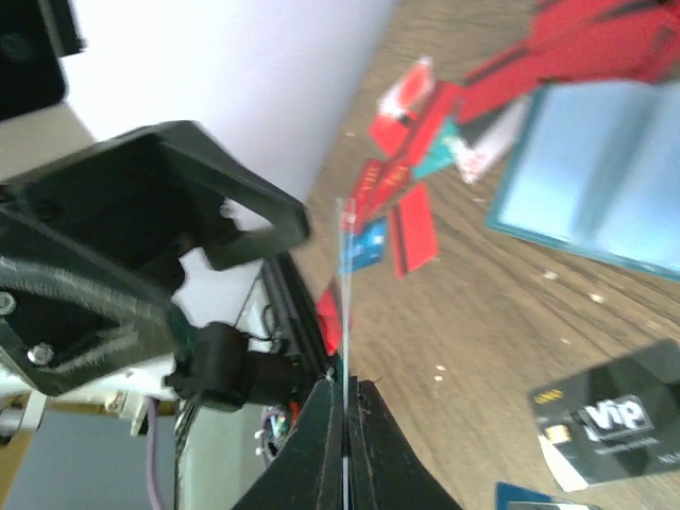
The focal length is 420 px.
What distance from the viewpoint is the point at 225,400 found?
44.0 centimetres

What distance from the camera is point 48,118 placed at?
0.504 ft

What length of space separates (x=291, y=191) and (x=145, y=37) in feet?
1.021

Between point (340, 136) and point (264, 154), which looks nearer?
point (340, 136)

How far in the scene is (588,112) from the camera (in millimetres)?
246

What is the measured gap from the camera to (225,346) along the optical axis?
0.445 meters

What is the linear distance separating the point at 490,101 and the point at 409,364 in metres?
0.235

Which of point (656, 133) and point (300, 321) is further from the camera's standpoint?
point (300, 321)

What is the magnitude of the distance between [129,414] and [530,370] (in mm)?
1381

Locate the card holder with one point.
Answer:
[600, 175]

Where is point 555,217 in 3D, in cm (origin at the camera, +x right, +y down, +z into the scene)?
(13.2, -2.3, 25.0)

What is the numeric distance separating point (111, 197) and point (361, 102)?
483mm

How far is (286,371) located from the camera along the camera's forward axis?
0.489 metres

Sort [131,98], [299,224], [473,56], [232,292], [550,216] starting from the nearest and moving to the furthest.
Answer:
[299,224] < [550,216] < [473,56] < [131,98] < [232,292]

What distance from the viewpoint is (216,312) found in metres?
0.804

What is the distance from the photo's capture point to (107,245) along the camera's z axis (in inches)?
6.42

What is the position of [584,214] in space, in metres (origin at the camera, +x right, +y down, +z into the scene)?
(0.142, -0.023, 0.236)

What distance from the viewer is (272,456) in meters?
0.517
